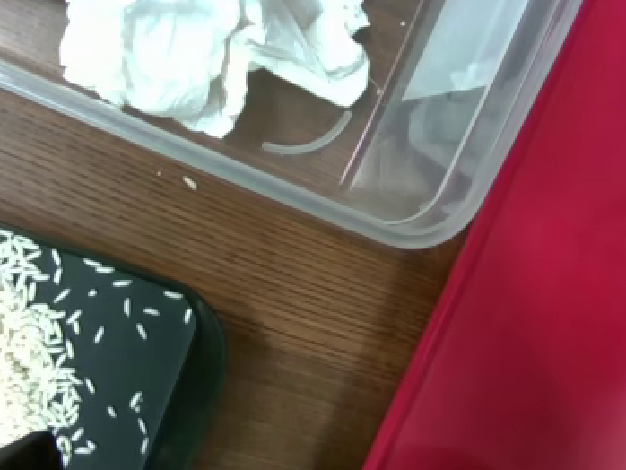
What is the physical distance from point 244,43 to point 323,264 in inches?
3.61

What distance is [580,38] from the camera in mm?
252

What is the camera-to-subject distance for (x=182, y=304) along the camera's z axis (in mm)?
229

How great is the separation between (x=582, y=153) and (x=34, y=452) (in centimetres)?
24.4

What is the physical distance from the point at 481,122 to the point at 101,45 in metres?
0.118

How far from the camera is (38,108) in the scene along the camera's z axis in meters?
0.217

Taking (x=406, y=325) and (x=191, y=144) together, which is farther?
(x=406, y=325)

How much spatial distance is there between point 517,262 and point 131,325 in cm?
16.5

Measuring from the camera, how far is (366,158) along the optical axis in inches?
9.41

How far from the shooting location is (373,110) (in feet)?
0.778

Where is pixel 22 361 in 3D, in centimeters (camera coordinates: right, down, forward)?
(-10.7, 4.7, 21.9)

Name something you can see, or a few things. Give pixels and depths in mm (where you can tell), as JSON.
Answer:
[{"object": "white tissue", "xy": [207, 13], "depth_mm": 185}, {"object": "clear tub", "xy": [495, 94]}]

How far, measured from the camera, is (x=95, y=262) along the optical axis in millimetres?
222

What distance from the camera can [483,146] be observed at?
5.76 inches

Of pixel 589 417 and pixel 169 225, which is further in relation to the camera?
pixel 589 417

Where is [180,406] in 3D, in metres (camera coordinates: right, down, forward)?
(-0.052, 0.068, 0.233)

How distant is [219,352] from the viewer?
235mm

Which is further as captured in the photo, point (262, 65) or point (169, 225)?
point (169, 225)
